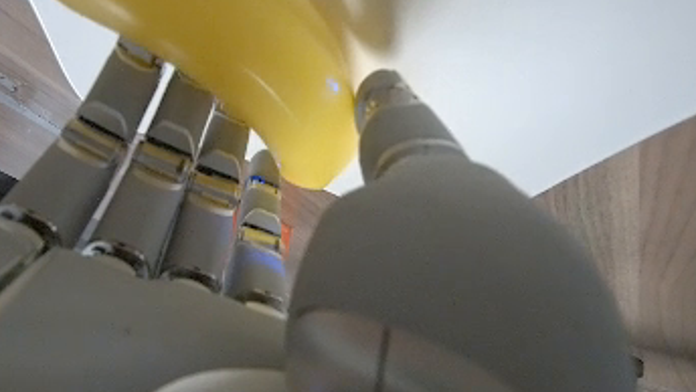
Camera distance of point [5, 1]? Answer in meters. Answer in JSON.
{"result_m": 0.182}
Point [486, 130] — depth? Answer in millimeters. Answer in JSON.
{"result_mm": 165}
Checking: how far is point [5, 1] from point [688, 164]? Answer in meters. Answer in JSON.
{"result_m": 0.294}
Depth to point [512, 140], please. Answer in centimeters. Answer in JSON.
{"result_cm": 16.7}
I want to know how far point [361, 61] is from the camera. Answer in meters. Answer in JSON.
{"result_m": 0.144}
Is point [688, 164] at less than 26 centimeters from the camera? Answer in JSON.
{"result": true}
